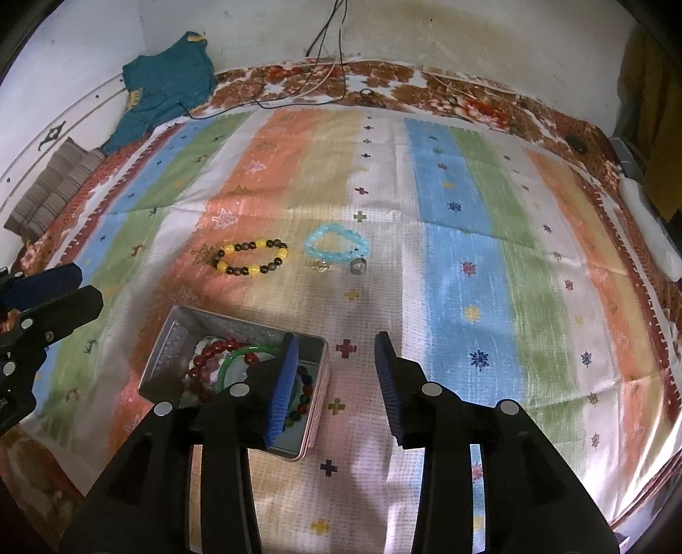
- How far back is the point at (348, 99) relative to the point at (458, 324), as seen by the camera?
- 33.7cm.
- For my depth test, please say which of the point at (281, 113) and the point at (219, 196) is the farther object.
- The point at (281, 113).
- What distance is there between the point at (143, 229) and the point at (476, 297)?
- 48.6cm.
